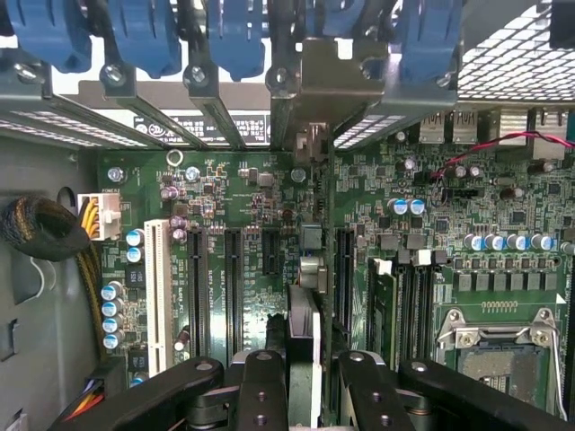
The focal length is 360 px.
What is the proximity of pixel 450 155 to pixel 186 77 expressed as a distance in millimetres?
162

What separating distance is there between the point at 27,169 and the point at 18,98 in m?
0.076

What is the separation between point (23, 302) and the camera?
14.7 cm

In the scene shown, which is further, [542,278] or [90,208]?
[542,278]

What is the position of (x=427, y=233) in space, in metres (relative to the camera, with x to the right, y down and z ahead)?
(0.081, 0.008, 0.203)

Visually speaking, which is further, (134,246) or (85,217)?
(134,246)

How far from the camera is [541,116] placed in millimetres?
171

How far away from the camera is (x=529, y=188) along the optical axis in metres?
0.204

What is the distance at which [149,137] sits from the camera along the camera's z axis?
0.158 metres

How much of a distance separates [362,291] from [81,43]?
175 millimetres

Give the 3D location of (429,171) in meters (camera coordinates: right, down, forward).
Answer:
(0.080, -0.027, 0.198)

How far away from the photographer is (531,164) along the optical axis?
0.660 feet

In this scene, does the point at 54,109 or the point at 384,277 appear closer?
the point at 54,109

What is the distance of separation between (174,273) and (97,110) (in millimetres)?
111

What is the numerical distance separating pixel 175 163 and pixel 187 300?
77 mm

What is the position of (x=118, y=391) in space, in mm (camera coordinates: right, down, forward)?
(-91, 93, 189)

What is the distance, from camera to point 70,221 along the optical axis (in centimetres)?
16.0

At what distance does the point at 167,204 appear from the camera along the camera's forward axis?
0.641 ft

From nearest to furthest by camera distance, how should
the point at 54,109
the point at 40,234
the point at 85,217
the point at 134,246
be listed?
the point at 54,109 < the point at 40,234 < the point at 85,217 < the point at 134,246

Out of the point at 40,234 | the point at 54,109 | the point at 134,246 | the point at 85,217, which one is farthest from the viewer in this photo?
the point at 134,246

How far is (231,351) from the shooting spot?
0.201m

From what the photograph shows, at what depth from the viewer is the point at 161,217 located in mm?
195

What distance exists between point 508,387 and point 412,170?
0.473 ft
